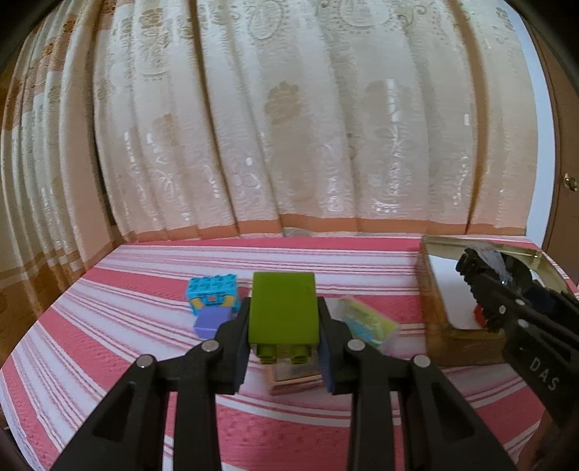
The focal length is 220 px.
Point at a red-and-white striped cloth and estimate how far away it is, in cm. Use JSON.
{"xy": [109, 326], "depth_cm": 24.1}
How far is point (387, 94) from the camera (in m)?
0.282
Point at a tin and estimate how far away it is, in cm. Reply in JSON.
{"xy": [431, 275], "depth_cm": 21.1}
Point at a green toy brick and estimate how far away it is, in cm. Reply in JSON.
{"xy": [284, 312], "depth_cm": 9.7}
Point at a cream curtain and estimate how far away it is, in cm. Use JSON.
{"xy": [290, 127], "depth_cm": 35.6}
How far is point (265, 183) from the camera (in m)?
0.401
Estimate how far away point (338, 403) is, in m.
0.150
